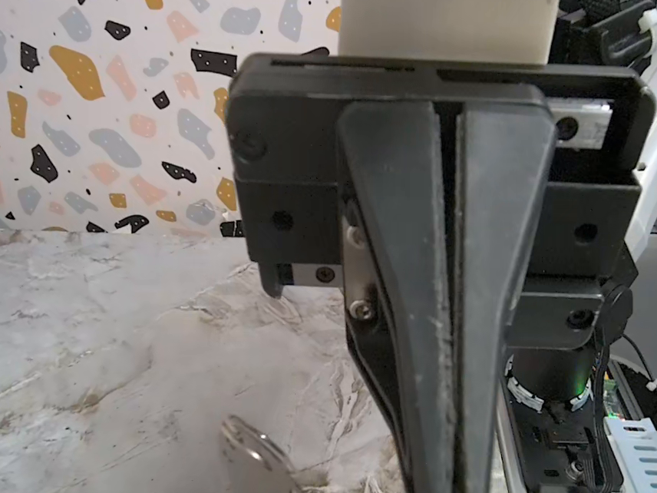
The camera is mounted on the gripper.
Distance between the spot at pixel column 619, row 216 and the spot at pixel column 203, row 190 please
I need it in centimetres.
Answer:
Around 64.3 centimetres.
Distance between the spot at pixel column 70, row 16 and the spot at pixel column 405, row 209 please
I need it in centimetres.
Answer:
Around 65.7 centimetres.
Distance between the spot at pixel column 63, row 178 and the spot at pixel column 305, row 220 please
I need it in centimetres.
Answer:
Around 68.3 centimetres.
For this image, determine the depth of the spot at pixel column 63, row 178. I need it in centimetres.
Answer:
The spot at pixel column 63, row 178 sits about 73.6 centimetres away.
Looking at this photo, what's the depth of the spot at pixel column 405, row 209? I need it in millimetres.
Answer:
Somewhere near 102 millimetres.
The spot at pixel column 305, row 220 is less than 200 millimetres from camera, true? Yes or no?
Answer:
yes
